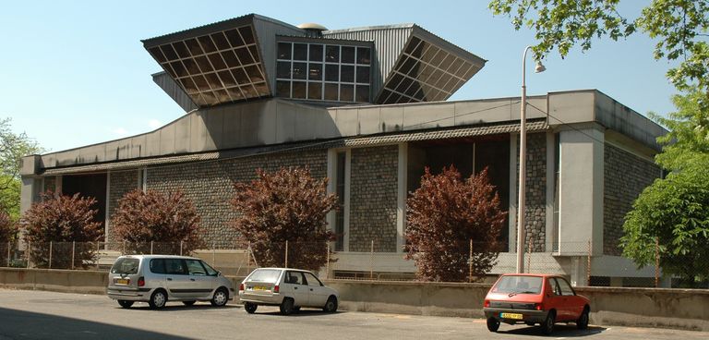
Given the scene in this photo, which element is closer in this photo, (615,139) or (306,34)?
(615,139)

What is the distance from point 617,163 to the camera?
3456 centimetres

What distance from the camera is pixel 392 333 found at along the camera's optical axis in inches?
696

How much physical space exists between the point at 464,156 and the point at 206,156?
597 inches

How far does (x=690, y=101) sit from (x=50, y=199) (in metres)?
34.1

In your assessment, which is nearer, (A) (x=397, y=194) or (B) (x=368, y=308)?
(B) (x=368, y=308)

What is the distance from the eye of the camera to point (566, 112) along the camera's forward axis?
106 feet

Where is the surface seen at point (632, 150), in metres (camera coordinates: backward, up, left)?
(-36.50, 0.89, -12.47)

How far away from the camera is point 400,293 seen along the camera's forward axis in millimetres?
24906

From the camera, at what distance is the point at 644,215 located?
2891 centimetres

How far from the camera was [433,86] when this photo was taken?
1965 inches

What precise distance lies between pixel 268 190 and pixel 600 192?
43.6ft

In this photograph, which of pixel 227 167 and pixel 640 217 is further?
pixel 227 167

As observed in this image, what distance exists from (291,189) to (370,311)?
899 centimetres

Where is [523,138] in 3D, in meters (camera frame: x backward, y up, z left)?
(-25.45, 0.99, -5.29)

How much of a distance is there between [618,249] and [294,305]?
16541 millimetres

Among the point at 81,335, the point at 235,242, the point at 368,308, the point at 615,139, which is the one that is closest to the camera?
the point at 81,335

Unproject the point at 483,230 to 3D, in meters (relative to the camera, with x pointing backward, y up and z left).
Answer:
(-28.50, -2.12, -4.50)

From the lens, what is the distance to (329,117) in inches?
1566

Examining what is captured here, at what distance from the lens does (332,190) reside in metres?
39.3

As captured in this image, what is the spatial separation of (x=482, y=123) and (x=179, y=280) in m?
15.6

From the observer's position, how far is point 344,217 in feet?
127

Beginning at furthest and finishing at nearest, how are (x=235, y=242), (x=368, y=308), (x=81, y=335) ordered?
(x=235, y=242), (x=368, y=308), (x=81, y=335)
